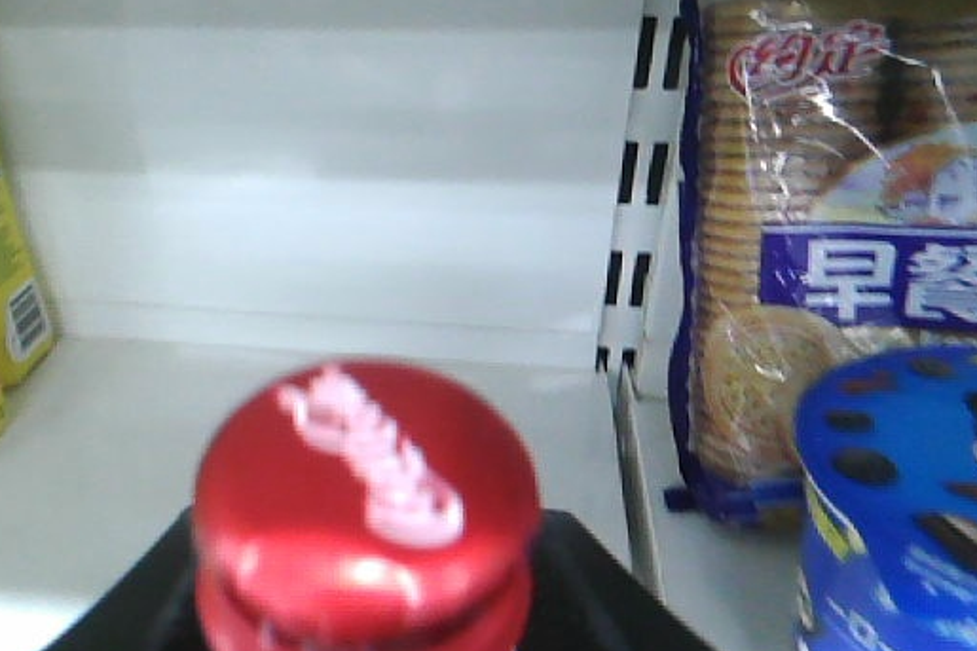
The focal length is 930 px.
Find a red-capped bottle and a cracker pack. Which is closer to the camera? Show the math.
Red-capped bottle: at (370, 513), depth ≈ 7.4 cm
Cracker pack: at (833, 139), depth ≈ 29.0 cm
Compare the depths: 7.4 < 29.0
Closer: red-capped bottle
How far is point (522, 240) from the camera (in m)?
0.413
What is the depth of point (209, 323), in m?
0.459
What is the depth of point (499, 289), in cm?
42.8
